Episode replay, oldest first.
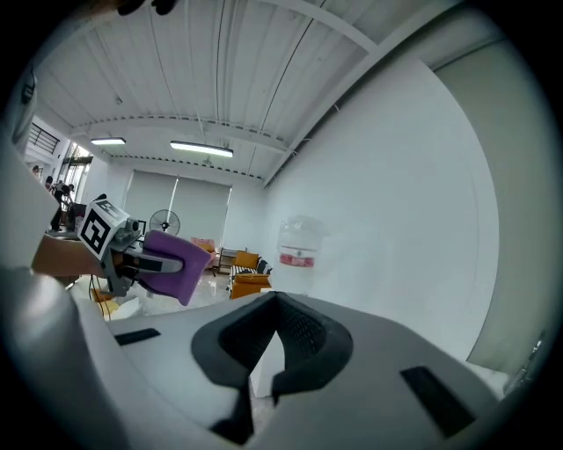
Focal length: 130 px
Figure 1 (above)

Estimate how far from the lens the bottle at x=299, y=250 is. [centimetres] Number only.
69.3

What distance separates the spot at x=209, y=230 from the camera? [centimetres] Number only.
352.7

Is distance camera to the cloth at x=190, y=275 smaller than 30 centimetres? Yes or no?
Yes.

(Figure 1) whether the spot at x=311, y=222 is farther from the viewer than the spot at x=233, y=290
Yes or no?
No.

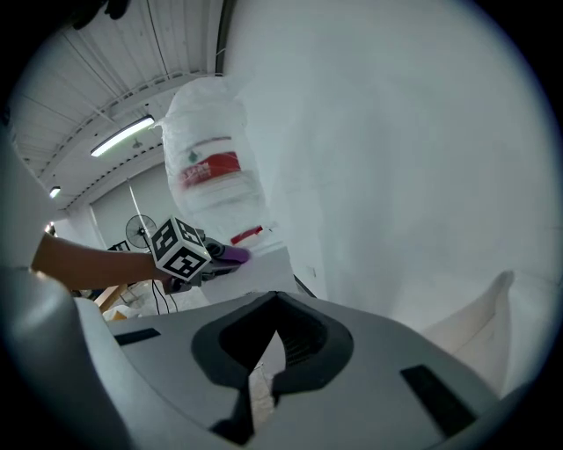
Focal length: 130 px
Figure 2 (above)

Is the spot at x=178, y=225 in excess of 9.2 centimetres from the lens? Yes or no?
Yes.

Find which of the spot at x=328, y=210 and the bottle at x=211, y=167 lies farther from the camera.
spot at x=328, y=210

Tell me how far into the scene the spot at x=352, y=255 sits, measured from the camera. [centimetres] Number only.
49.5

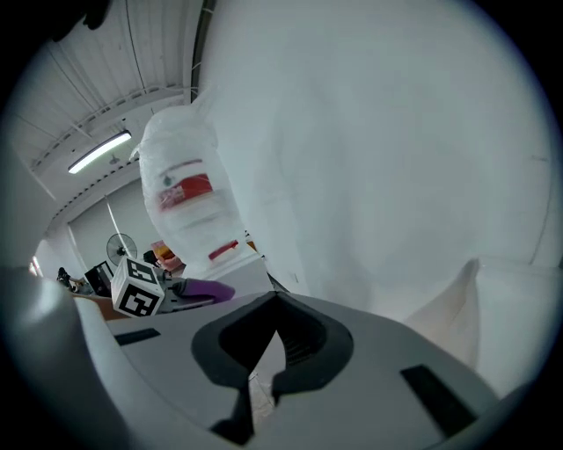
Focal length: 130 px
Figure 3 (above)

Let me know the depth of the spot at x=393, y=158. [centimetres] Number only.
21.4

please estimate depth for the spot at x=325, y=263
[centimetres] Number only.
57.2

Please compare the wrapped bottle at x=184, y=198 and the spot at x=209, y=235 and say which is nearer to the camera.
wrapped bottle at x=184, y=198

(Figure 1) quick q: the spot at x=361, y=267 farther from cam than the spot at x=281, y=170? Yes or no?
No.

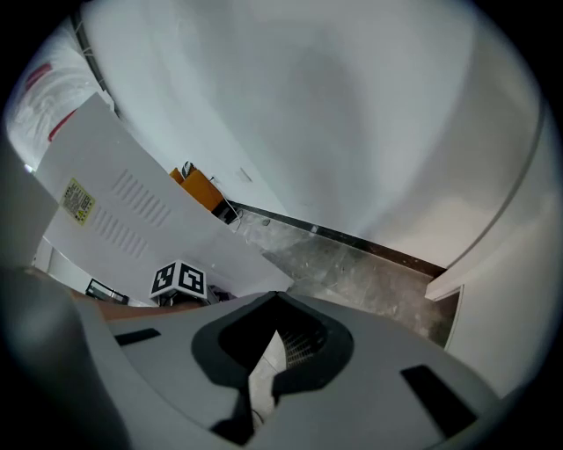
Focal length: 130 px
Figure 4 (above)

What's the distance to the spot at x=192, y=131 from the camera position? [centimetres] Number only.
54.1

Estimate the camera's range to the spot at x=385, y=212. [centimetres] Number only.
29.4

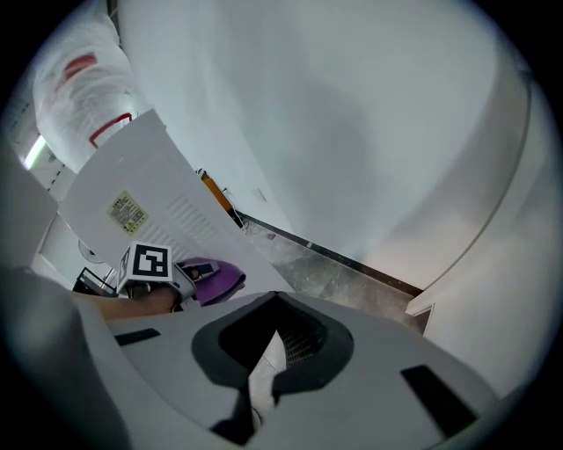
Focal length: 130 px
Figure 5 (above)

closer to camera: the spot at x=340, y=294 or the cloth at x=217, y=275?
cloth at x=217, y=275

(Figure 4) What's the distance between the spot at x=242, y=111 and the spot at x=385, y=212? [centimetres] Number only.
47.7

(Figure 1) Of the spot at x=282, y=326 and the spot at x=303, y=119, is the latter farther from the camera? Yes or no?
Yes.

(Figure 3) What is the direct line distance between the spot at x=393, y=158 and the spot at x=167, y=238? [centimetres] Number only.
62.6

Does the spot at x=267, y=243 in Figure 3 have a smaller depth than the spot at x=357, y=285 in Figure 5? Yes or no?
No.

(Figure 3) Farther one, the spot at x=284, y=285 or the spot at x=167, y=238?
spot at x=284, y=285

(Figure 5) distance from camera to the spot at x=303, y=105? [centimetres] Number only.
23.5

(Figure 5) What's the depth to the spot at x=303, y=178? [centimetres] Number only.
42.3

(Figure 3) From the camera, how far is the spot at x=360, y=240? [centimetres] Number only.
37.6

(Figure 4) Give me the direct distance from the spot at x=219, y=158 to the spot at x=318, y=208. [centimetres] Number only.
57.2

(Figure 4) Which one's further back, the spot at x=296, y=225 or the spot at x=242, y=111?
spot at x=296, y=225

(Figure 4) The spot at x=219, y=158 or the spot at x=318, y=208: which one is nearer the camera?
spot at x=318, y=208

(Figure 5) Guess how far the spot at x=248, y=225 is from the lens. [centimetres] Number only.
128.7

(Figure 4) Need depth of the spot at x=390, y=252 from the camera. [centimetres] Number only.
39.6

